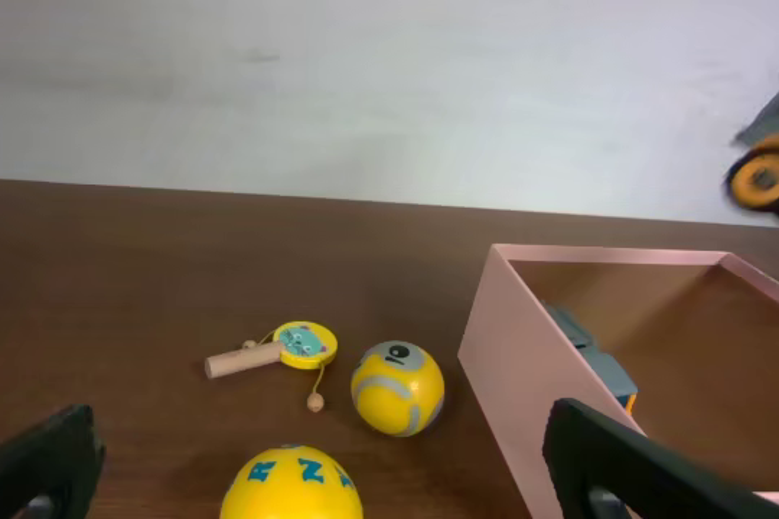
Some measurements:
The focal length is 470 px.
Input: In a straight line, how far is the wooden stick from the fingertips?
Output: 24.2 centimetres away.
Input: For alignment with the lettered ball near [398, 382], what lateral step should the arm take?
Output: Looks like 4.2 centimetres right.
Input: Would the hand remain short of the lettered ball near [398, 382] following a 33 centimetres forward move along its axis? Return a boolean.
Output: False
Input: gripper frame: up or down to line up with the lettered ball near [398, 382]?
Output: Shift down.
